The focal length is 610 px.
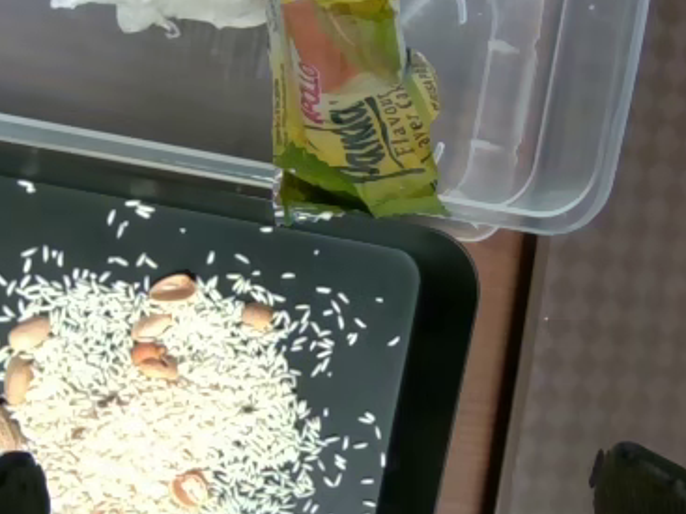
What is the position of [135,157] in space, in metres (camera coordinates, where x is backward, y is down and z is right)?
(-0.159, -0.026, -0.055)

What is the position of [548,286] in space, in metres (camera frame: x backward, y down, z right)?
(-0.297, 0.015, 0.099)

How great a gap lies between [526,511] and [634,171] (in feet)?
0.579

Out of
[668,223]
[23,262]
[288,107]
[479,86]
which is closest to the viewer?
[288,107]

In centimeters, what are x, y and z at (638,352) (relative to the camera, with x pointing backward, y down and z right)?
(-31.1, 4.8, 14.8)

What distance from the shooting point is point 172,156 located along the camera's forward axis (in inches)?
6.26

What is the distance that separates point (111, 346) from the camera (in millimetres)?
250

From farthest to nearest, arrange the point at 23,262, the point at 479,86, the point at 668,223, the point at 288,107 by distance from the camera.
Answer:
the point at 668,223 → the point at 479,86 → the point at 23,262 → the point at 288,107

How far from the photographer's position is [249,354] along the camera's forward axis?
26.5 cm

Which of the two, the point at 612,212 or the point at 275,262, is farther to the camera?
the point at 612,212

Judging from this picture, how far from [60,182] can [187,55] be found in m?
0.074

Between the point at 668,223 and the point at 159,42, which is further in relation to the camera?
the point at 668,223

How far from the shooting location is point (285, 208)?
14.9cm

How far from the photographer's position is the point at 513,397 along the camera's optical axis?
0.980ft

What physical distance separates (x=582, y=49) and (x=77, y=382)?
0.747 ft

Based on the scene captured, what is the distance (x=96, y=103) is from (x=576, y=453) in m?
0.278

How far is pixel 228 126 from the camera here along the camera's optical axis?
258mm

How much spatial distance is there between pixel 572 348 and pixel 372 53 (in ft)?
0.601

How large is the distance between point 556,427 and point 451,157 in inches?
5.61

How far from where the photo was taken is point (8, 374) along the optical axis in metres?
0.242

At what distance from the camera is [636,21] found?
0.185m

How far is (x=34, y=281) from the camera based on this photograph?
0.243 meters
